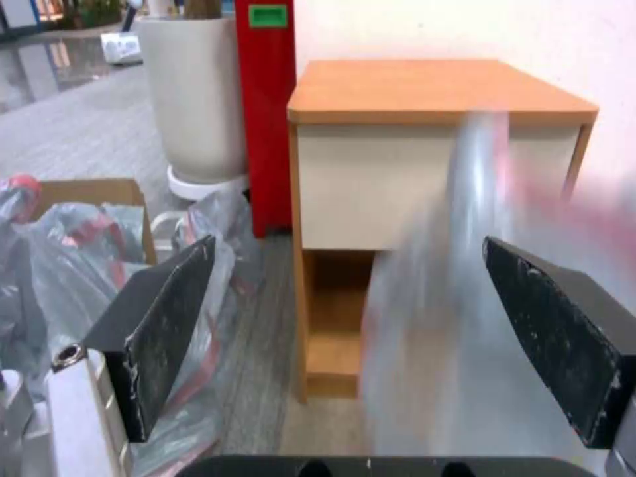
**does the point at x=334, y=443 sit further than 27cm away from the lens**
yes

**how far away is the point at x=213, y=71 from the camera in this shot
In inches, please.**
Around 37.6in.

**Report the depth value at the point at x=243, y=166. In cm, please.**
I'd say 111.7cm.

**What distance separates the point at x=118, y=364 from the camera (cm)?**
Maybe 7.5cm.

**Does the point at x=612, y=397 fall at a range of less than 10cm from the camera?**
yes

